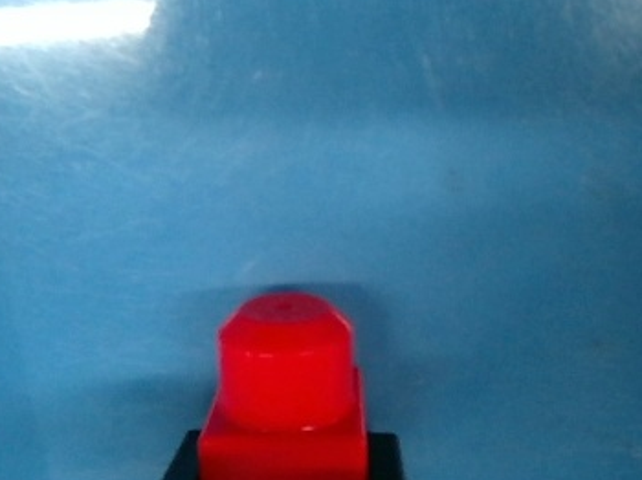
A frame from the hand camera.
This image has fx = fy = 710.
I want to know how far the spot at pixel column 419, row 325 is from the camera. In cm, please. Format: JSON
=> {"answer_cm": 15.6}
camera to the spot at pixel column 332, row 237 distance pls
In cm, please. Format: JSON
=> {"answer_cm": 15.1}
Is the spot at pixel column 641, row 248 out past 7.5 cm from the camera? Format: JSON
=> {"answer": true}
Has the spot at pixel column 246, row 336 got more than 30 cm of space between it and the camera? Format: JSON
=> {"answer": false}
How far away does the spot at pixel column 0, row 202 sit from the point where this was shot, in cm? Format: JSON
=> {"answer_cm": 15.0}
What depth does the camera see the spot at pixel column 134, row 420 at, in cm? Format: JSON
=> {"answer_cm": 16.4}
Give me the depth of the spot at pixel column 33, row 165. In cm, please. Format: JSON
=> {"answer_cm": 14.7}
